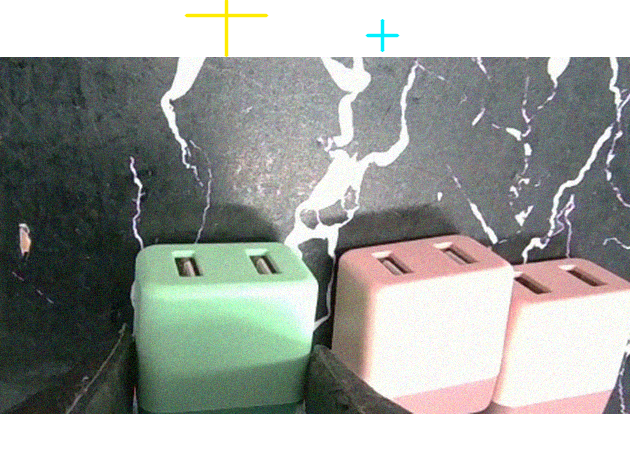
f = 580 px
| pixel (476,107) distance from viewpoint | 16 centimeters |
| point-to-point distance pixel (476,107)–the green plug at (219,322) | 9 centimeters |
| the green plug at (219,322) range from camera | 13 centimeters |
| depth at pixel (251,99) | 14 centimeters |
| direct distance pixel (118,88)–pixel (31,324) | 6 centimeters |
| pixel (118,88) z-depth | 12 centimeters |
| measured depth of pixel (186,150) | 13 centimeters |
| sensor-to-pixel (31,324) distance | 14 centimeters |
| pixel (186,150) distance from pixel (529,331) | 10 centimeters |
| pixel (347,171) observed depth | 15 centimeters |
